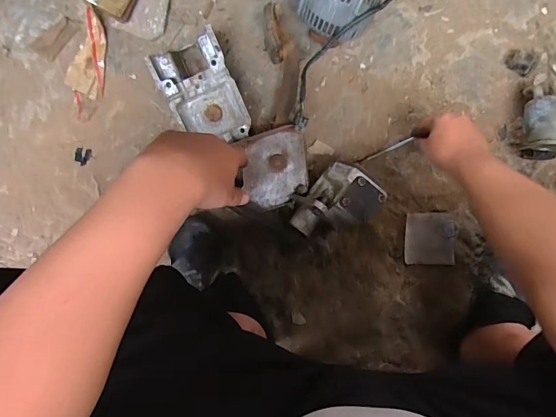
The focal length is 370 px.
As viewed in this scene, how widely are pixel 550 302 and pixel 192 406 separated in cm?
38.6

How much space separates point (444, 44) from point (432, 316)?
52.4 cm

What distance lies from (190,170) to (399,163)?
0.52 m

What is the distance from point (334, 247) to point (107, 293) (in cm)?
53.4

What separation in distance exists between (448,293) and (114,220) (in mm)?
650

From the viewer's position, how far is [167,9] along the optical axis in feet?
2.34

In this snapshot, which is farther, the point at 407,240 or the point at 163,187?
the point at 407,240

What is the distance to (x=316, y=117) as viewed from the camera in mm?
730

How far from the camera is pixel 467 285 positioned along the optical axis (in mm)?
712

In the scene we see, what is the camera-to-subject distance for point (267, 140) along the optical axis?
2.204 feet

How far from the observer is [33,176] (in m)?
0.76

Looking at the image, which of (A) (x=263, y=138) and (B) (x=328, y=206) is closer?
(B) (x=328, y=206)

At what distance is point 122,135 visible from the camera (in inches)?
29.31

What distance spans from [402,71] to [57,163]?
711 mm

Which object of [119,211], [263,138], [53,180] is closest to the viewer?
[119,211]

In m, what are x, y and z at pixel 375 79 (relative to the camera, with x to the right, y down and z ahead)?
(0.190, -0.253, 0.727)

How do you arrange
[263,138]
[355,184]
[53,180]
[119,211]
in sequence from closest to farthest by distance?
[119,211] → [355,184] → [263,138] → [53,180]

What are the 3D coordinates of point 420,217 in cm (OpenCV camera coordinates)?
(27.1, 1.7, 70.4)

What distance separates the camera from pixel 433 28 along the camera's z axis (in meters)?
0.72

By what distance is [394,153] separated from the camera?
2.367ft

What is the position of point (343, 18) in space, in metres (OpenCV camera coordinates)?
(0.107, -0.311, 0.608)

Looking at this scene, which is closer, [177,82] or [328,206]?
[328,206]

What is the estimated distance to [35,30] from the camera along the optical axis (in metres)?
0.72
